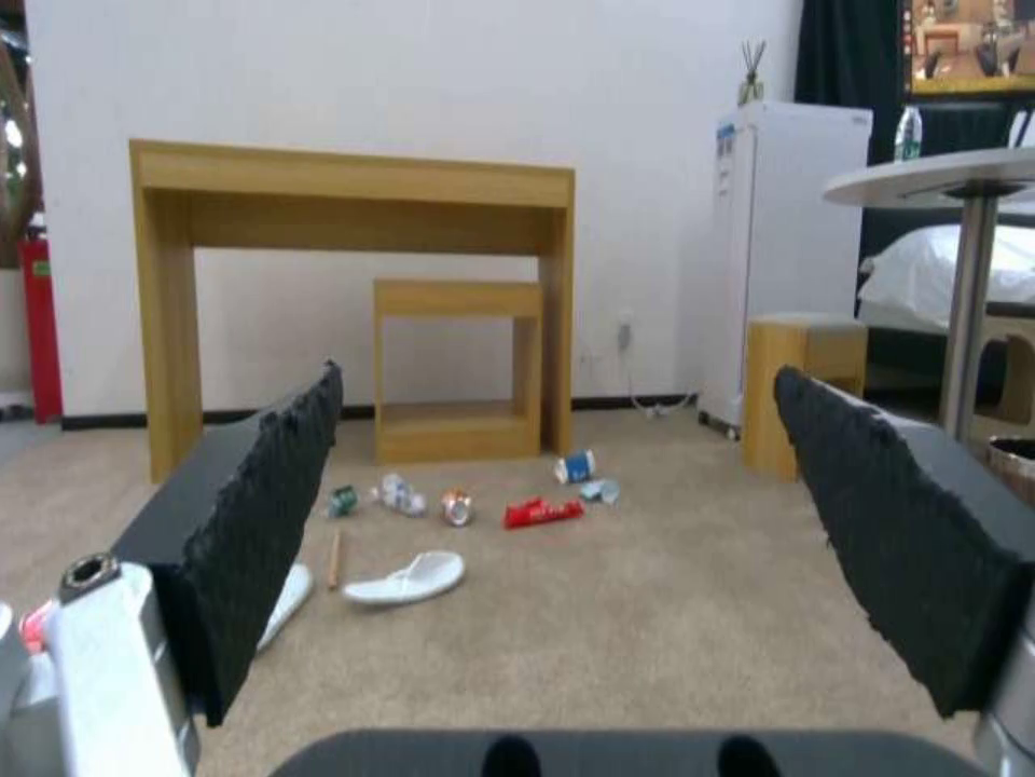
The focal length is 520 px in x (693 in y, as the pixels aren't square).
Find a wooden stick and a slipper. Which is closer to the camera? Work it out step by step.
Wooden stick: at (335, 546), depth ≈ 121.9 cm
Slipper: at (437, 570), depth ≈ 109.3 cm
Comparison: 109.3 < 121.9
Answer: slipper
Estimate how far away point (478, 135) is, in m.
2.291
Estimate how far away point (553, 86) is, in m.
2.345
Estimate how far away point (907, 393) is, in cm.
274.0
